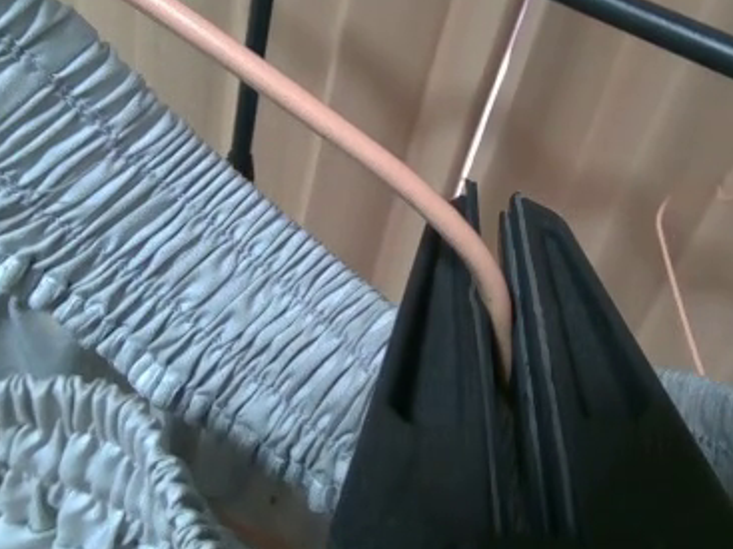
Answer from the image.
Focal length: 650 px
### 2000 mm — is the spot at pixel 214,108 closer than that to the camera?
Yes

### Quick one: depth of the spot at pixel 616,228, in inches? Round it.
That's 26 in.

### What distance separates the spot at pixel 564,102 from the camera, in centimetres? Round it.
62 cm, roughly.

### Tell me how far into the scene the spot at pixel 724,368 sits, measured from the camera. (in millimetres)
I'd say 661 mm.

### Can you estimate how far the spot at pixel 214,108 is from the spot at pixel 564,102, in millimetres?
It's about 480 mm.

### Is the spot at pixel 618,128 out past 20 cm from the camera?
Yes

